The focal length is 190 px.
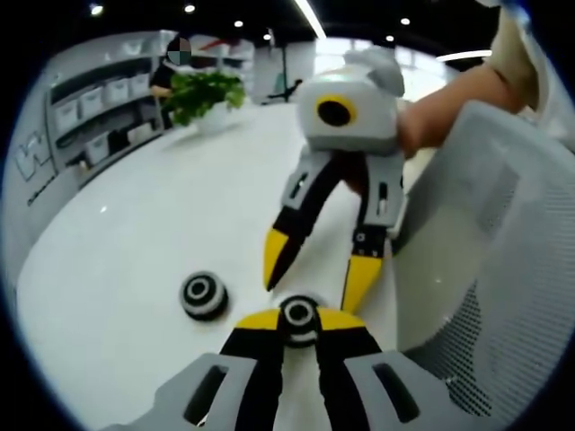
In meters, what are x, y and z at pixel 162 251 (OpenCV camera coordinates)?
(-0.162, 0.038, 0.191)

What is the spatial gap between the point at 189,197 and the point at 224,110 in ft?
1.831

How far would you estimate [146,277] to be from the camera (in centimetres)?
16.0

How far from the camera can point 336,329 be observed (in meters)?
0.080

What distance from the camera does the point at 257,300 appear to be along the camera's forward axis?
15.0 cm

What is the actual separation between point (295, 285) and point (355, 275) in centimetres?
6.3

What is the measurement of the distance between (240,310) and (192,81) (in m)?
0.784

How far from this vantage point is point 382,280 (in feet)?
0.521

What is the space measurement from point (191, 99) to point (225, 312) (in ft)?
2.389

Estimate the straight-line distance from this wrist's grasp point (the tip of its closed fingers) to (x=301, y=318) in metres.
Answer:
0.012

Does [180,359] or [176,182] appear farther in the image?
[176,182]

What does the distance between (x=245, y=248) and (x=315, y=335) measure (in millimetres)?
119

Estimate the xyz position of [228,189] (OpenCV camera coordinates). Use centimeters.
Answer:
(-10.8, -5.2, 29.6)

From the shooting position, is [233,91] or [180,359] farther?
[233,91]

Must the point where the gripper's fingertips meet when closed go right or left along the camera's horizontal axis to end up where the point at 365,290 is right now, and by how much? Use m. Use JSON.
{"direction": "right", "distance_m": 0.043}

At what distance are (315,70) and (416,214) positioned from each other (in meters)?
4.895

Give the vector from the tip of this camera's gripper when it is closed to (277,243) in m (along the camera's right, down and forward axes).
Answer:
(-0.017, -0.040, 0.033)

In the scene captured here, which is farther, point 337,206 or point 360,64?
point 337,206

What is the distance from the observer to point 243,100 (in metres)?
0.652

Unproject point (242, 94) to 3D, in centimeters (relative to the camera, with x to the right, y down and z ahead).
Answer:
(-21.4, -51.3, 63.5)

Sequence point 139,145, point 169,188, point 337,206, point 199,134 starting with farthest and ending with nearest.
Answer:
1. point 139,145
2. point 199,134
3. point 169,188
4. point 337,206

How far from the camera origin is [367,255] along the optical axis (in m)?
0.117

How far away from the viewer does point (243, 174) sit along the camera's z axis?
0.336 meters

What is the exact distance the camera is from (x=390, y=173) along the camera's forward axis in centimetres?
12.4

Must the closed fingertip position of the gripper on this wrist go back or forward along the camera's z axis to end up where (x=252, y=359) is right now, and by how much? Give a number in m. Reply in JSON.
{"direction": "back", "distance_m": 0.060}

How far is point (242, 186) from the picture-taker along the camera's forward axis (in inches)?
11.81

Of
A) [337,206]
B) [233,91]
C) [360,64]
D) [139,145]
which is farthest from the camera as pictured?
[139,145]
